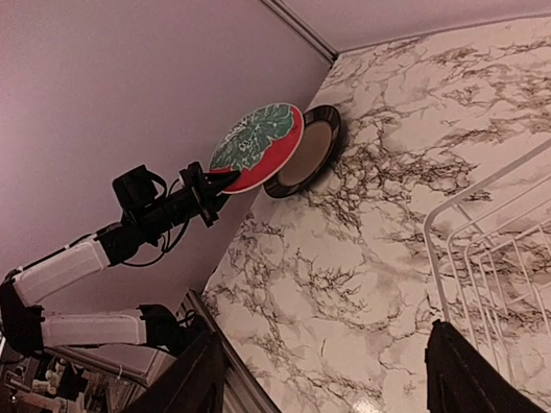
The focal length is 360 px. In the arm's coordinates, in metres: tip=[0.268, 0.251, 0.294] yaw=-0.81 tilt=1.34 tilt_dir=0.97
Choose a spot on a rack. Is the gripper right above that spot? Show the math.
Rack: at (546, 258)
Going straight down, the gripper lands at: (535, 389)
Error right in the picture ≈ 0.049 m
Error up in the picture ≈ 0.121 m
Picture right, in the arm's axes = (cos(yaw), sin(yaw)) = (cos(-0.81), sin(-0.81)) = (0.689, -0.724)
Picture up, in the arm's axes = (-sin(yaw), cos(yaw)) = (0.724, 0.689)
Move = error right * picture right + error up * picture up = 0.049 * (0.689, -0.724) + 0.121 * (0.724, 0.689) = (0.121, 0.048) m
New position = tip + move = (0.268, 0.251) + (0.121, 0.048) = (0.389, 0.299) m
Distance to move = sqrt(0.121^2 + 0.048^2) = 0.130 m
Lined up (within 0.02 m)? 0.130 >= 0.02, so no
